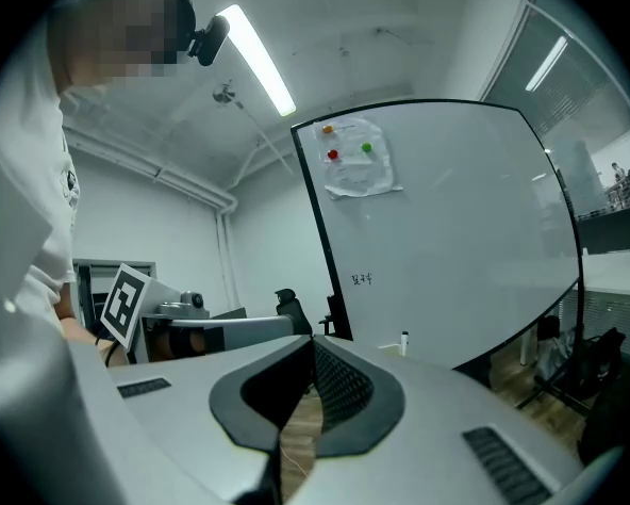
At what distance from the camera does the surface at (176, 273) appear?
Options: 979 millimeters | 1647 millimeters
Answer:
1647 millimeters
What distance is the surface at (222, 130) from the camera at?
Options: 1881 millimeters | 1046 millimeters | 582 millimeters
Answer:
1881 millimeters
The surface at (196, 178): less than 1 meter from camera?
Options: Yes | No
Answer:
No
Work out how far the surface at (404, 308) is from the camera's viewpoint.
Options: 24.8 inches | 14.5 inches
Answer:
14.5 inches
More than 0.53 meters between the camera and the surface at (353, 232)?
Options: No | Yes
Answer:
No
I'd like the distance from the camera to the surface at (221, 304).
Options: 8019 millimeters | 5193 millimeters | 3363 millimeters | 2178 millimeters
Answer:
2178 millimeters
